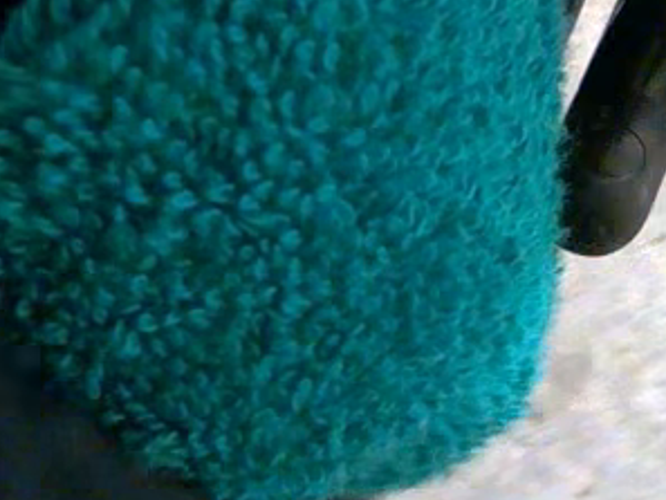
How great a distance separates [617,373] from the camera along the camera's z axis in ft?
1.679

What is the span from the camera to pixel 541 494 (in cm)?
51.2

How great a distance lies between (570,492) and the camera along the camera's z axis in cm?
51.1

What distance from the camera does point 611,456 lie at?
0.511 meters
